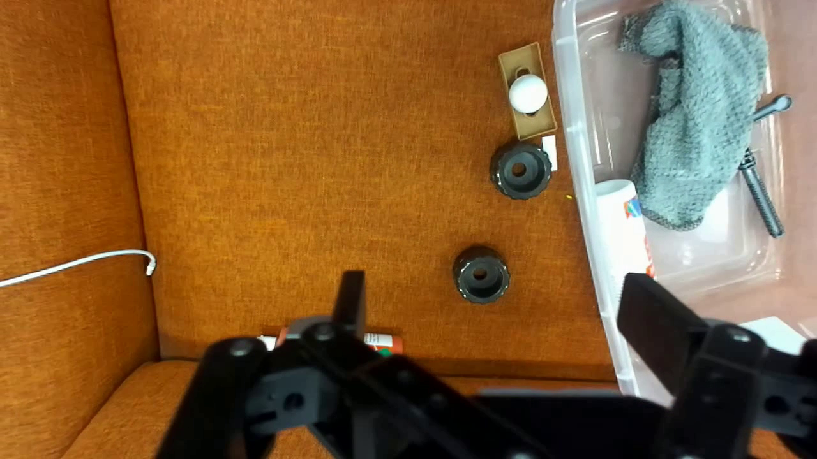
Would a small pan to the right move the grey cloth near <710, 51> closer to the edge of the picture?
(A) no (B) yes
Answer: A
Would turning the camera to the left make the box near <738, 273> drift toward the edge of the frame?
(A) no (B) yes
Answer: B
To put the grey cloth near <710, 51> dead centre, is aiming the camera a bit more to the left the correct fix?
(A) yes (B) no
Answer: B
